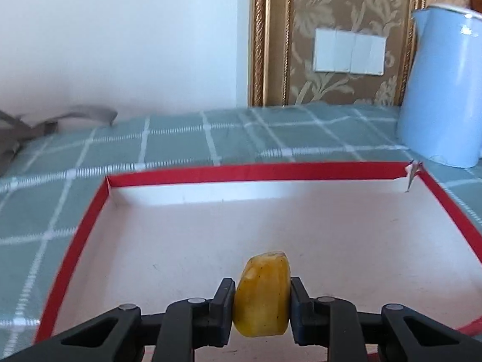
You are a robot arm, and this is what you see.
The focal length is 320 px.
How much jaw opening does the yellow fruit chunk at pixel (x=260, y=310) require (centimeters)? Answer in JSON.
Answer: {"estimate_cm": 2.3}
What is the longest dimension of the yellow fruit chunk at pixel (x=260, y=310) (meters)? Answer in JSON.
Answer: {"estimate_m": 0.035}
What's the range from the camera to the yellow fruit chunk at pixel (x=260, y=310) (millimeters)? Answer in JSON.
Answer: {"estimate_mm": 123}
